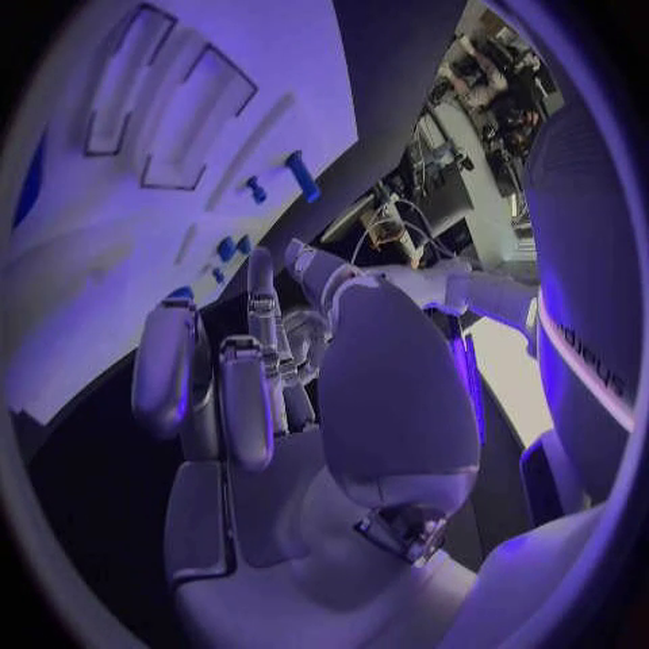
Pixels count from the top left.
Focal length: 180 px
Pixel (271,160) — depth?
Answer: 0.14 m
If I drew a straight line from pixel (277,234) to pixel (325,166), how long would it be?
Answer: 0.16 m
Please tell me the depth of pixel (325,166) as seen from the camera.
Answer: 0.24 m
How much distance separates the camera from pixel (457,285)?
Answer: 0.36 m
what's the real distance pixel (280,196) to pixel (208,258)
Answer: 0.12 m
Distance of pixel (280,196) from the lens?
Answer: 0.22 m
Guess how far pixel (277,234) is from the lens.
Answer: 0.35 m
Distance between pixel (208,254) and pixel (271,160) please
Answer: 0.13 m
